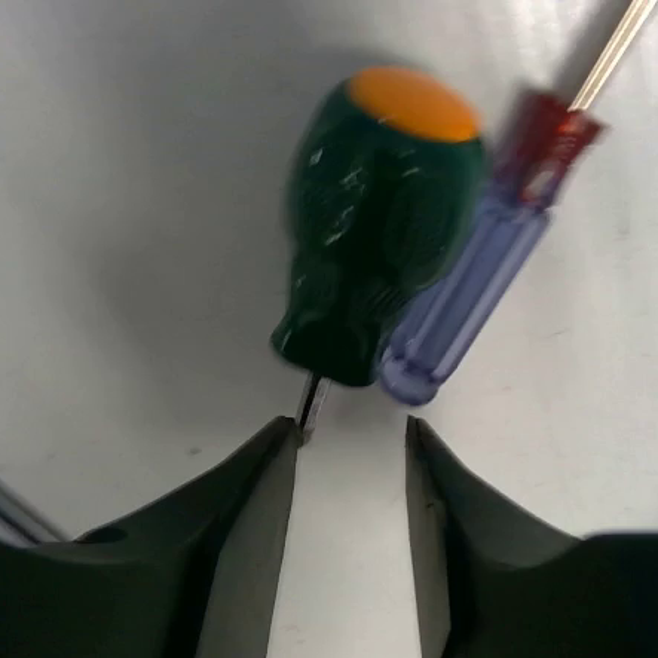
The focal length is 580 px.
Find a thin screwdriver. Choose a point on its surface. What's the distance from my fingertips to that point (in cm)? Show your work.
Where the fingertips would meet: at (350, 430), depth ≈ 14.9 cm
Thin screwdriver: at (428, 345), depth ≈ 14.0 cm
Ahead = object depth - fingertip depth = 14.0 - 14.9 = -0.9 cm
Right of the fingertips ≈ 1.9 cm
Down from the fingertips ≈ -2.1 cm
Distance = sqrt(ahead^2 + right^2 + down^2) = sqrt((-0.9)^2 + 1.9^2 + (-2.1)^2) = 3.0 cm
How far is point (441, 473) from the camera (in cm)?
10.5
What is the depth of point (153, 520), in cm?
8.2
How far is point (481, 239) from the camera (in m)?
0.12
